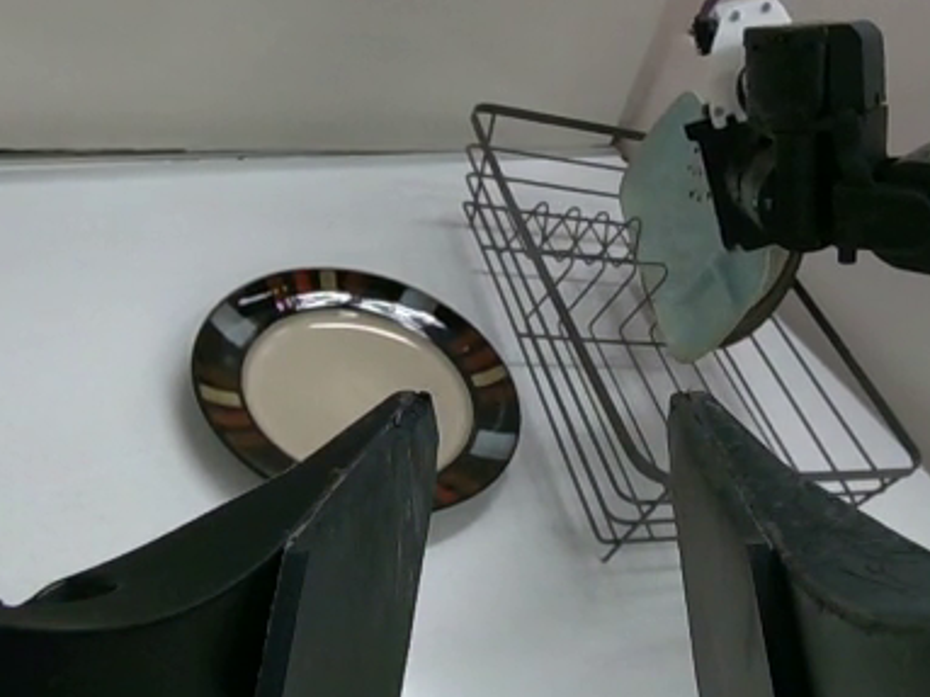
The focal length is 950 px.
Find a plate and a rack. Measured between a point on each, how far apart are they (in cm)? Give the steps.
Plate: at (299, 350), depth: about 64.9 cm
Rack: at (834, 399), depth: about 90.0 cm
Offset across the image: about 43.5 cm
Depth offset = 90.0 - 64.9 = 25.1 cm
Total distance = sqrt(offset across the image^2 + depth offset^2) = sqrt(43.5^2 + 25.1^2) = 50.2 cm
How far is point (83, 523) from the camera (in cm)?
50.3
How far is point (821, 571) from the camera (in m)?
0.076
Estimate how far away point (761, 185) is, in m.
0.520
